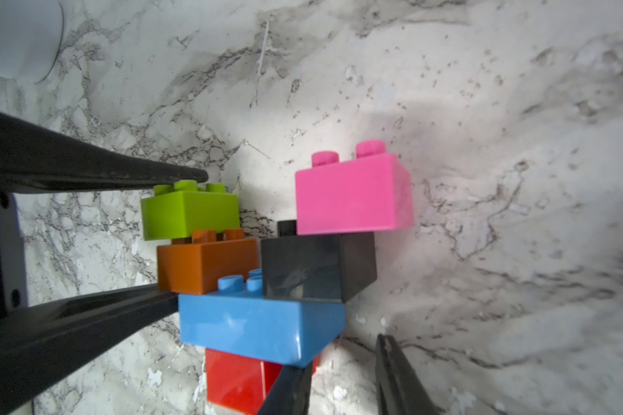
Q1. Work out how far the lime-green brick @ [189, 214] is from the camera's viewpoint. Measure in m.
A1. About 0.106 metres from the camera.

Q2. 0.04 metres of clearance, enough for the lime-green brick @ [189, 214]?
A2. Yes.

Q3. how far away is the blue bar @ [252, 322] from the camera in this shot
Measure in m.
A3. About 0.083 metres from the camera.

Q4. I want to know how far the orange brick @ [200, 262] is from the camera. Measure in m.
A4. Roughly 0.098 metres from the viewpoint.

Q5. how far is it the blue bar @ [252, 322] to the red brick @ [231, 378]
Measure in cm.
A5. I'd say 3.1 centimetres.

